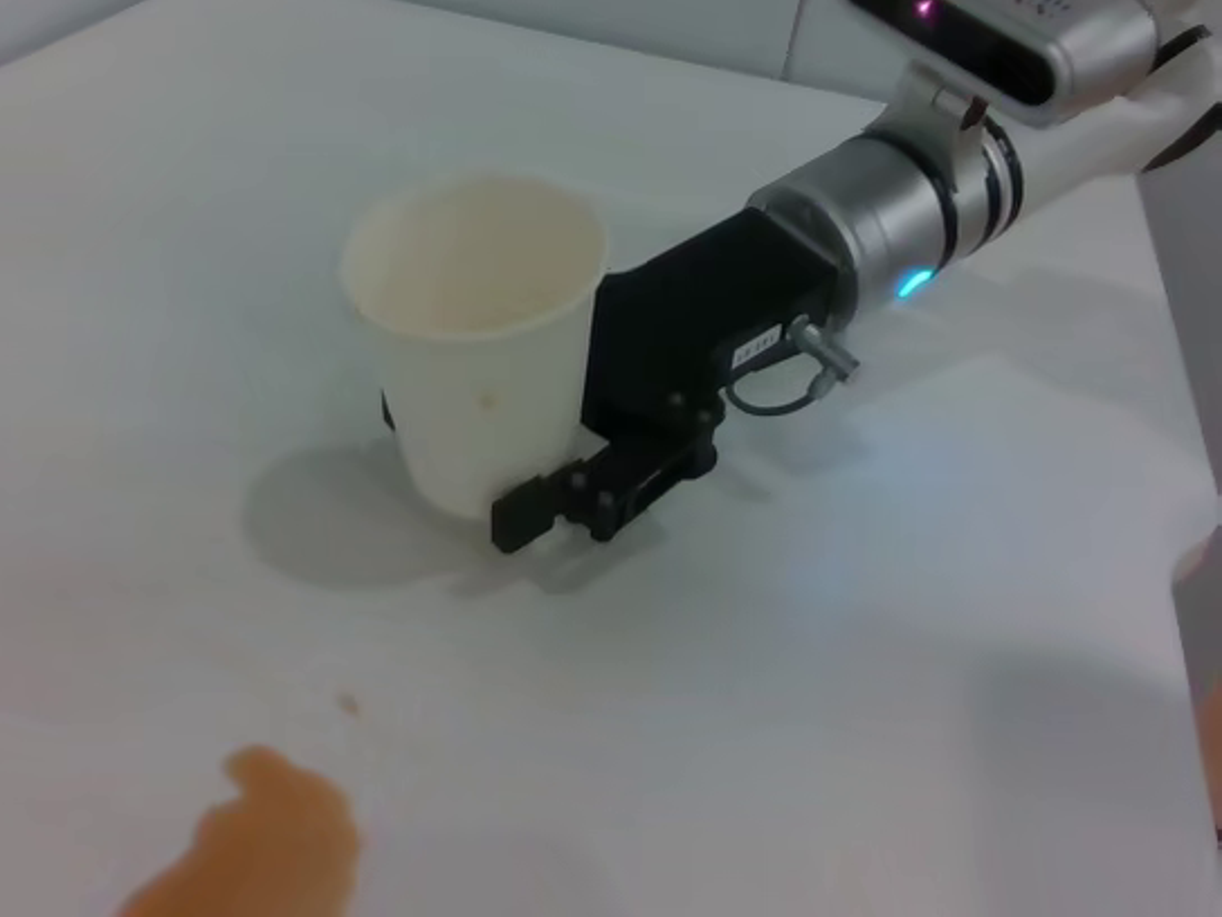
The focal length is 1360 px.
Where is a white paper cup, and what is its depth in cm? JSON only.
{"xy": [470, 275], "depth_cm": 40.9}
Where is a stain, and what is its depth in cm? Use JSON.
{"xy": [275, 850], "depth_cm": 32.6}
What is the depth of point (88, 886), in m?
0.312
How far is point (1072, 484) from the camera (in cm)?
51.0
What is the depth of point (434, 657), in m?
0.388
